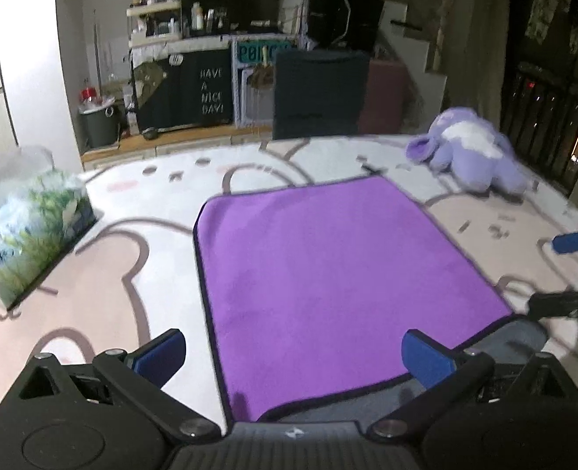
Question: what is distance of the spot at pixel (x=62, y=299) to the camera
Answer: Estimated at 27 cm.

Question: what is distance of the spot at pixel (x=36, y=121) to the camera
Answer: Estimated at 147 cm.

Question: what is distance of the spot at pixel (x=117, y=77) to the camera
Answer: Estimated at 189 cm.

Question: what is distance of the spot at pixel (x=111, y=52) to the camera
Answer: Estimated at 177 cm.

